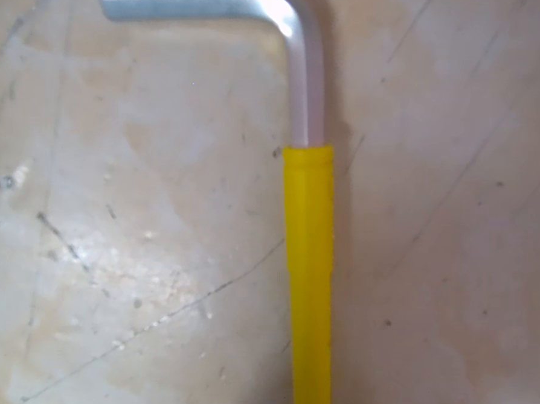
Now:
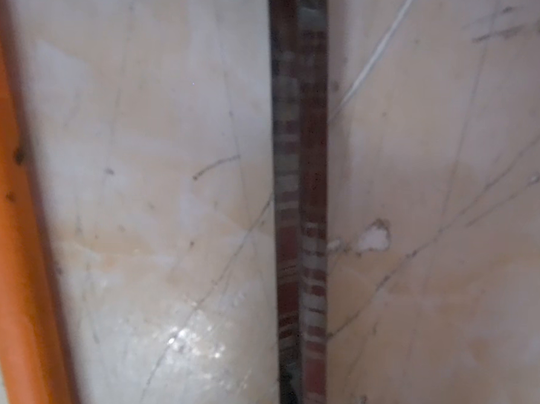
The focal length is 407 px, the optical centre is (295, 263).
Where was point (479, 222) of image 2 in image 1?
out of view
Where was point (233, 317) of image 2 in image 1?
out of view
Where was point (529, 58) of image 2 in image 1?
out of view
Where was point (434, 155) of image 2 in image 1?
out of view
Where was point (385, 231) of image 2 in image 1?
out of view
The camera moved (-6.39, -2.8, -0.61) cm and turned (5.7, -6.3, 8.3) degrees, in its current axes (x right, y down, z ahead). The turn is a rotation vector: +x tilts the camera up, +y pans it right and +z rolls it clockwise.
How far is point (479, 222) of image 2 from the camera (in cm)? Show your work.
In image 1: out of view, so can't triangulate
Estimated depth ≈ 8.2 cm
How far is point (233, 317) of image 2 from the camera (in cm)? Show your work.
In image 1: out of view, so can't triangulate
Estimated depth ≈ 9.0 cm
